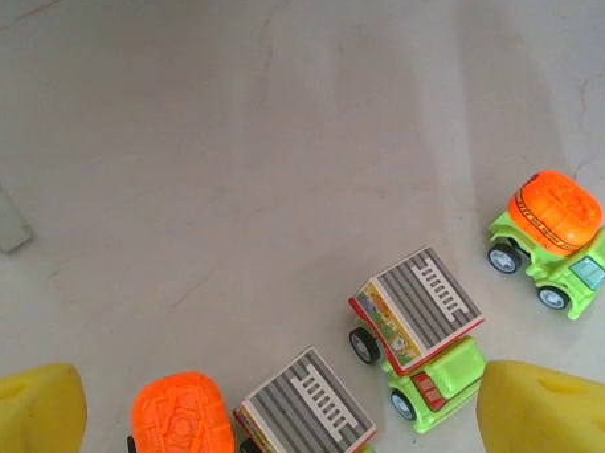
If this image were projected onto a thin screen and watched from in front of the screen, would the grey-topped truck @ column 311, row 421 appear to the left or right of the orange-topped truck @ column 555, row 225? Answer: left
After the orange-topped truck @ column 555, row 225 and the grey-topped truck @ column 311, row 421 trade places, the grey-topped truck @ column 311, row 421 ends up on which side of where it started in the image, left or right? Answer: right
